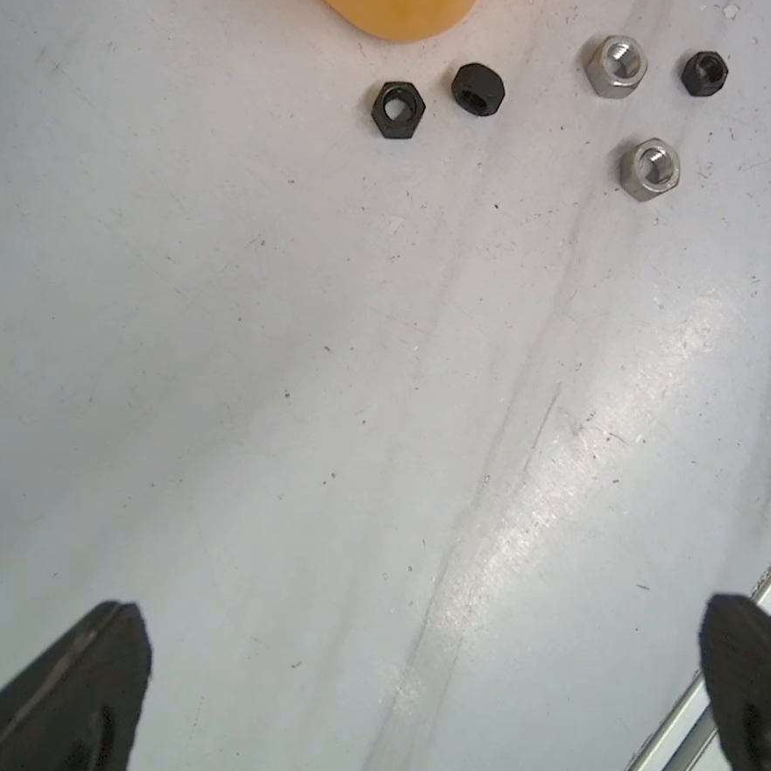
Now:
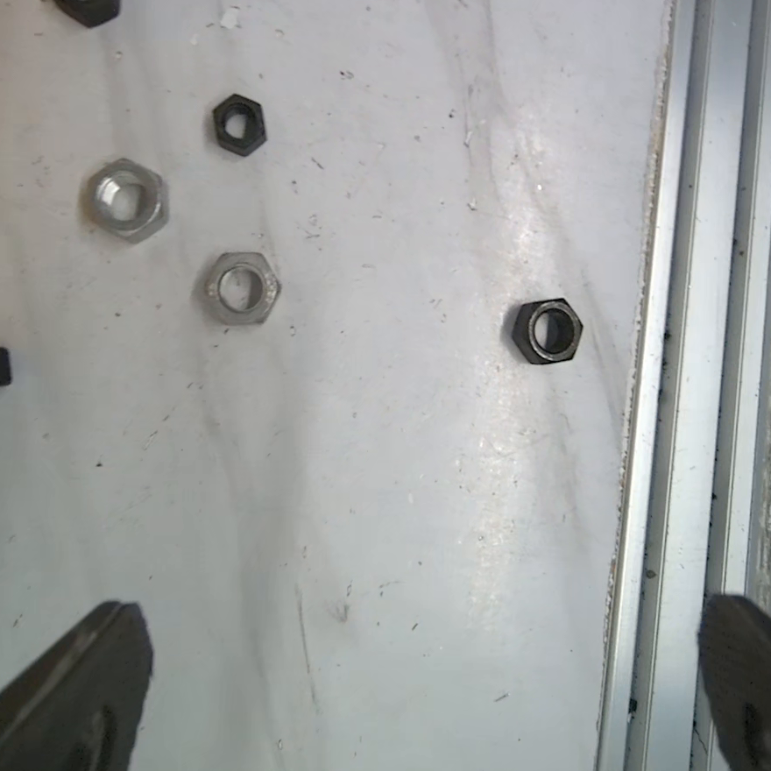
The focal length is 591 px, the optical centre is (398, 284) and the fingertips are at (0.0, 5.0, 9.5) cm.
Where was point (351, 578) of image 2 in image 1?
[596, 411]
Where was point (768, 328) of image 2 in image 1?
out of view
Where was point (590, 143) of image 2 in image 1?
out of view
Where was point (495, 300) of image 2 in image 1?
out of view
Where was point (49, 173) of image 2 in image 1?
[575, 19]
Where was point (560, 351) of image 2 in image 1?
out of view
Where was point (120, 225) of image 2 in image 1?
[604, 76]
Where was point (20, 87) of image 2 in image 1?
out of view
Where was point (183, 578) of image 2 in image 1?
[498, 317]
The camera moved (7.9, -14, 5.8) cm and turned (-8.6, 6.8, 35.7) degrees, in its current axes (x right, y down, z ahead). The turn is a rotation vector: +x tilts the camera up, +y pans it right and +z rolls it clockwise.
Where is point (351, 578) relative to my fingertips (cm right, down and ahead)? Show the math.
In image 1: (596, 411)
Lens distortion: small
Without the rotation = (596, 411) rotated by (8.6, -6.8, -35.7) degrees = (533, 211)
Parallax in y = 211 − 578 = -367 px
Pixels from centre = 211 − 284 = -73 px
Depth = (focal length × move down − pixels from centre × move ahead) ÷ parallax = (591 × (-14) − (-73) × 5.8) ÷ (-367) = (-8274 − (-423.4)) ÷ (-367) = -7850.6 ÷ (-367) = 21.4 cm
Right of the camera ≈ -1.7 cm
Down from the camera ≈ 10.0 cm
From the fingertips = (right, down, depth) − fingertips = (-1.7, 10.0, 21.4) − (0.0, 5.0, 9.5) = (-1.7, 5.0, 11.9) cm
Between the fingers? no
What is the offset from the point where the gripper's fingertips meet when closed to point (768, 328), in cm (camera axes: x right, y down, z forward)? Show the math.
In image 1: out of view, so can't triangulate
Depth by eye ≈ 26.7 cm
Right of the camera ≈ 16.7 cm
Down from the camera ≈ 1.8 cm
From the fingertips = (right, down, depth) − fingertips = (16.7, 1.8, 26.7) − (0.0, 5.0, 9.5) = (16.7, -3.2, 17.2) cm
Between the fingers? no
